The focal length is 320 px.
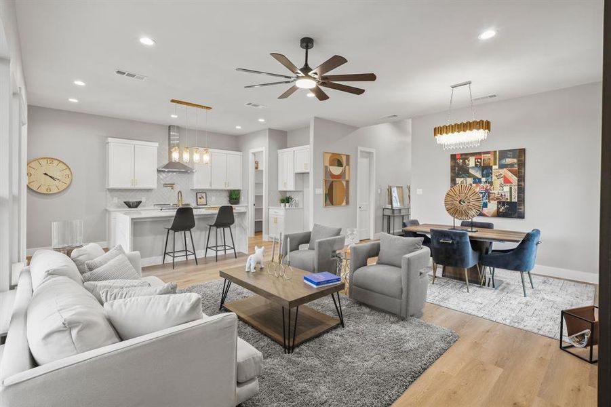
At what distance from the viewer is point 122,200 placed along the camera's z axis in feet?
22.5

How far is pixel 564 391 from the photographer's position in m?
2.09

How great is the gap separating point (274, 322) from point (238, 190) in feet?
20.0

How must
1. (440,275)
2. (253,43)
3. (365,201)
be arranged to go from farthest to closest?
(365,201), (440,275), (253,43)

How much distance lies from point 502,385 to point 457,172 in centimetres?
425

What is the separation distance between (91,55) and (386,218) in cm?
701

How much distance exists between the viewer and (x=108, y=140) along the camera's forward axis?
21.4 feet

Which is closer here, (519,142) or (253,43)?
(253,43)

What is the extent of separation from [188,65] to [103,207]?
4303mm

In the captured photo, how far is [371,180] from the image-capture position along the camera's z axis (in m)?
8.02

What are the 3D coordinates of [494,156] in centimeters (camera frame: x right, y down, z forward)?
(316, -79, 532)

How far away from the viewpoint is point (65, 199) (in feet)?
20.4

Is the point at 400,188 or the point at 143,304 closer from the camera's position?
the point at 143,304

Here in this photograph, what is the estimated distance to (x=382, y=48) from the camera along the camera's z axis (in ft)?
11.2

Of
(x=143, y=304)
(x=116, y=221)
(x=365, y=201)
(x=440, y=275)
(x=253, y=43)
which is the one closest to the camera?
(x=143, y=304)

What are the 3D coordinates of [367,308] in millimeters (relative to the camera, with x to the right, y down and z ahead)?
(656, 1114, 3377)

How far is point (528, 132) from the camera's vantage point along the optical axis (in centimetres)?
503

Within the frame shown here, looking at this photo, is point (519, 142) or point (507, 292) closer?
point (507, 292)

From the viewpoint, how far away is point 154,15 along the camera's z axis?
280 centimetres

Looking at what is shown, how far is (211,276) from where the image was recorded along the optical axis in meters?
4.59

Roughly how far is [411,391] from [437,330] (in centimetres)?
96

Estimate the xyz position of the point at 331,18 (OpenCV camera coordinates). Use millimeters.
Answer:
(232, -1661, 2855)

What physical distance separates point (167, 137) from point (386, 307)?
6476 millimetres
